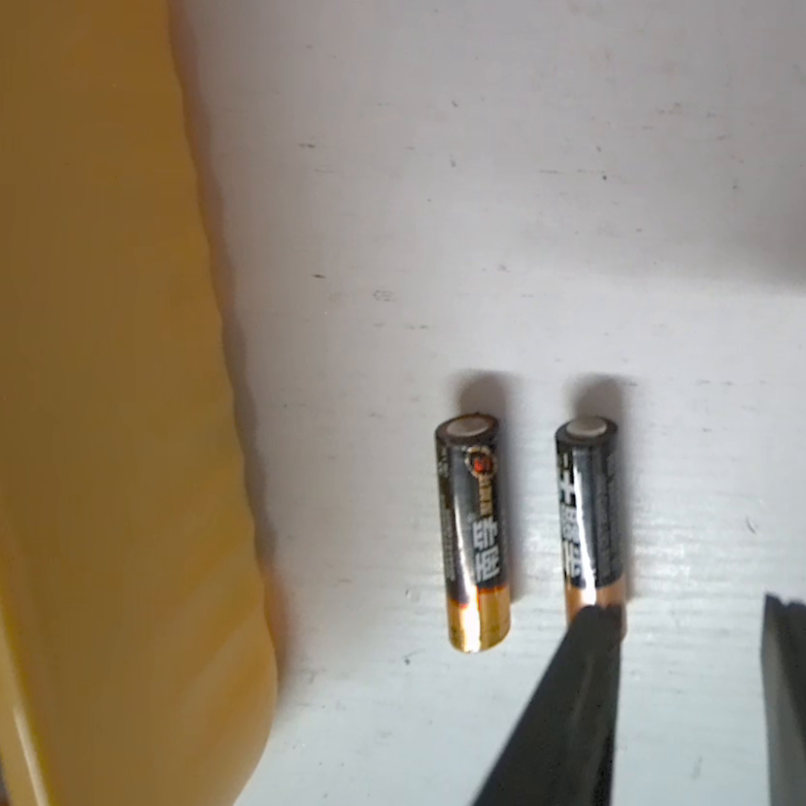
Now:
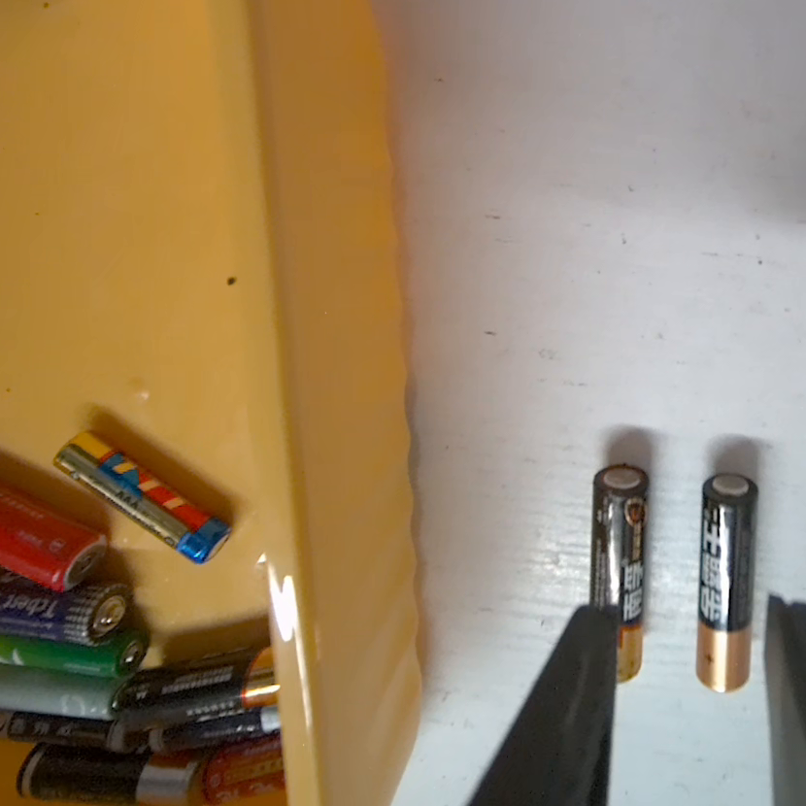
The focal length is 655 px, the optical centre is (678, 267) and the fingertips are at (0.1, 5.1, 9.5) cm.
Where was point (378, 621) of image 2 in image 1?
[165, 611]
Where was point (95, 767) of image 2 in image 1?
out of view
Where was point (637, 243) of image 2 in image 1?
[468, 164]
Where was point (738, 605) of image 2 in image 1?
[600, 558]
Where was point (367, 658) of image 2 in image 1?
[142, 655]
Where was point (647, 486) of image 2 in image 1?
[498, 435]
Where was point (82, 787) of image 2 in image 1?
out of view
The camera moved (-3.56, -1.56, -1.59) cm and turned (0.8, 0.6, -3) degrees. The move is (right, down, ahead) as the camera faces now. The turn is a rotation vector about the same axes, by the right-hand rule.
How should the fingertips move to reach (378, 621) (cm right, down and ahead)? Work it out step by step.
Match in image 1: (165, 611)
Lens distortion: small
Without the rotation = (165, 611) rotated by (-0.8, -0.6, 3) degrees = (132, 598)
Disparity in x = 132 − 378 = -246 px
Pixels from centre = 132 − 678 = -546 px
Depth = (focal length × move right − pixels from centre × move ahead) / disparity = (655 × (-3.56) − (-546) × (-1.59)) / (-246) = (-2331.8 − 868.14) / (-246) = -3199.94 / (-246) = 13.0 cm
Right of the camera ≈ -6.0 cm
Down from the camera ≈ 6.6 cm
From the fingertips = (right, down, depth) − fingertips = (-6.0, 6.6, 13.0) − (0.1, 5.1, 9.5) = (-6.1, 1.5, 3.5) cm
Between the fingers? no
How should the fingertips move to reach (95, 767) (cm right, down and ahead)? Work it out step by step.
Match in image 1: out of view, so can't triangulate
Depth ≈ 17.3 cm
Right of the camera ≈ -15.5 cm
Down from the camera ≈ 12.4 cm
From the fingertips = (right, down, depth) − fingertips = (-15.5, 12.4, 17.3) − (0.1, 5.1, 9.5) = (-15.6, 7.3, 7.8) cm
Between the fingers? no
